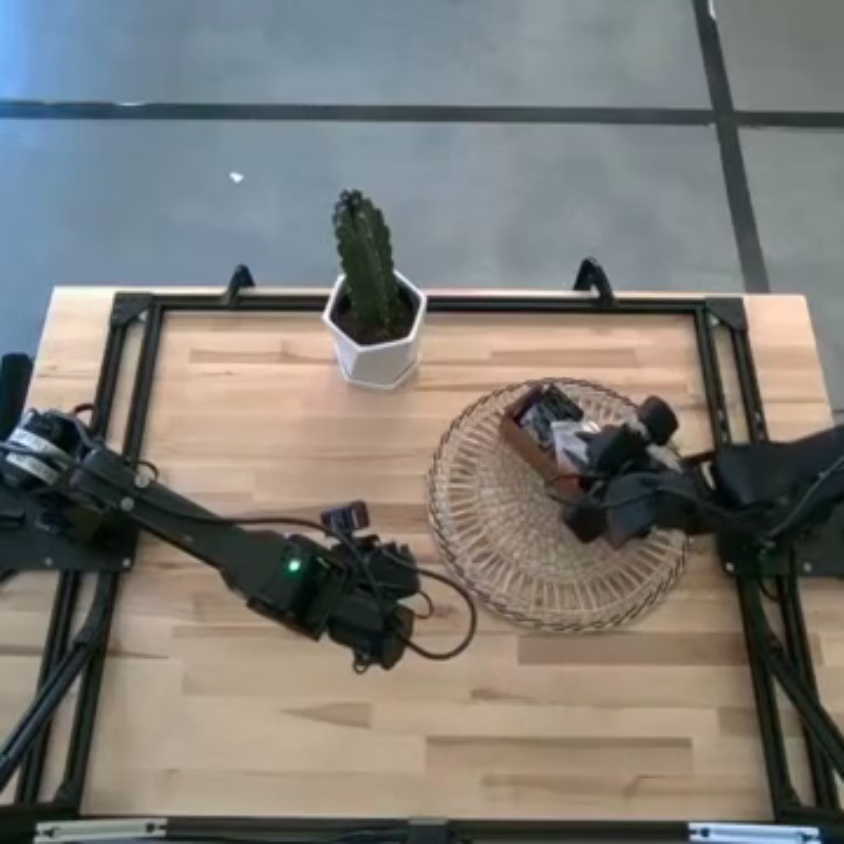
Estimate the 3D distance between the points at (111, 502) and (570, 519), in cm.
49.7
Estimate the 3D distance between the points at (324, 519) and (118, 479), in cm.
26.4
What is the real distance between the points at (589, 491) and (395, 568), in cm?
26.2
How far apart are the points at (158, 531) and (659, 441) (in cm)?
57.7
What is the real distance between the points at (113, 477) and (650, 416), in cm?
59.0
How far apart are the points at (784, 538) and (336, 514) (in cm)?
54.4
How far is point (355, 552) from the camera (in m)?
0.851
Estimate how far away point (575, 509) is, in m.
0.866
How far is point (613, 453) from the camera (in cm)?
82.6
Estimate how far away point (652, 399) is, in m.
0.890
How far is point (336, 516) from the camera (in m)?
0.845
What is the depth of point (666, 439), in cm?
90.1
